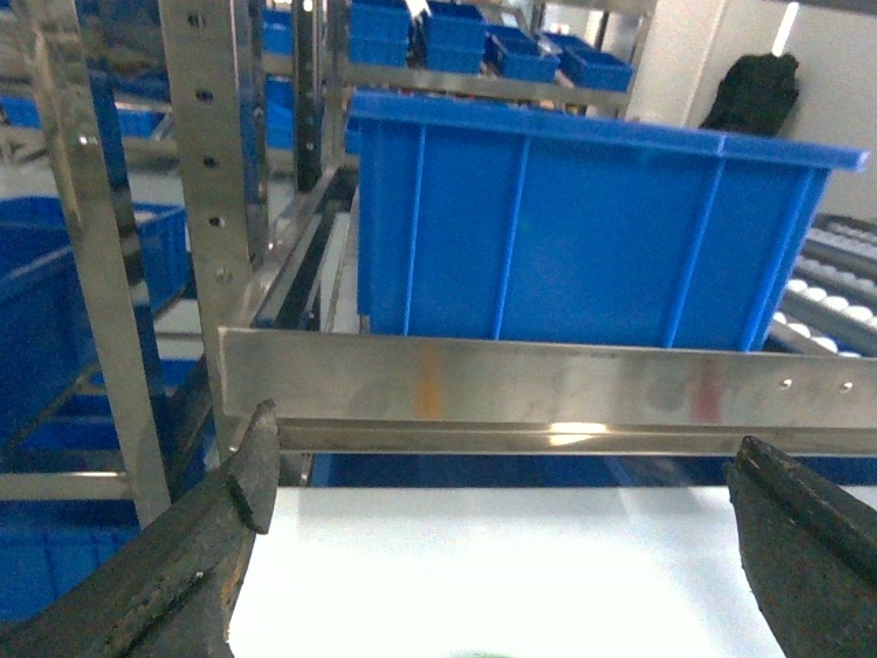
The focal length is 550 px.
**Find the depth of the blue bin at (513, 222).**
372 millimeters.

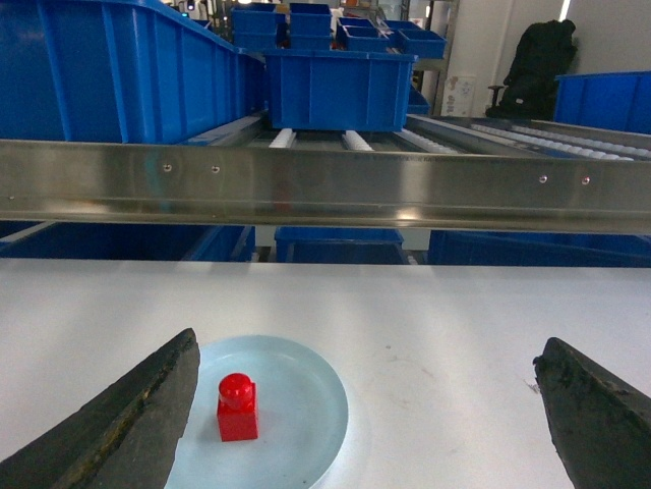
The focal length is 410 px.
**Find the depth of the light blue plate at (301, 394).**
394 millimeters.

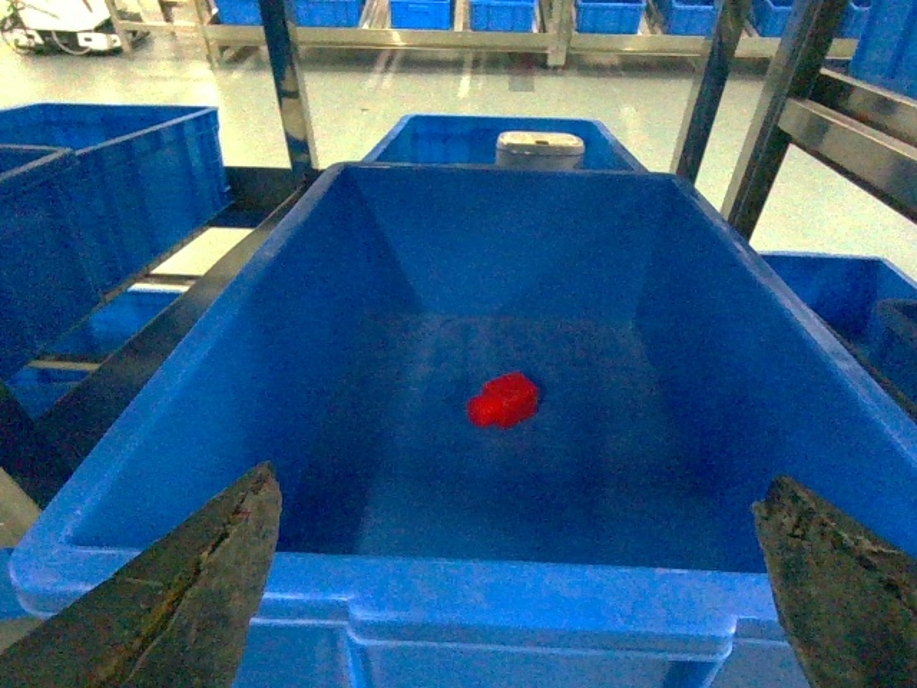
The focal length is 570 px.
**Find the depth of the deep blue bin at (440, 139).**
972 millimeters.

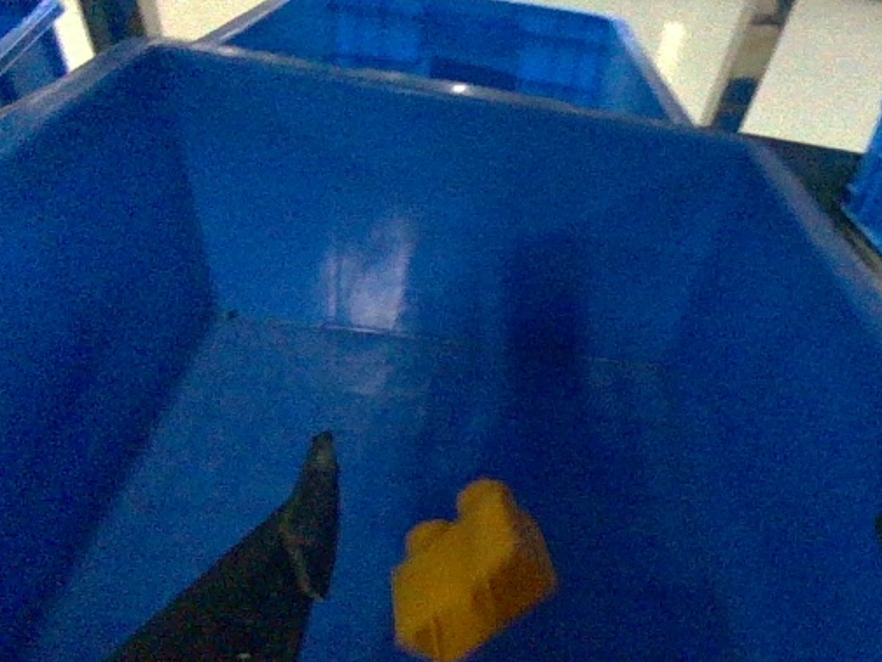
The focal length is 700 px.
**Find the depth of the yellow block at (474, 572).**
272 millimeters.

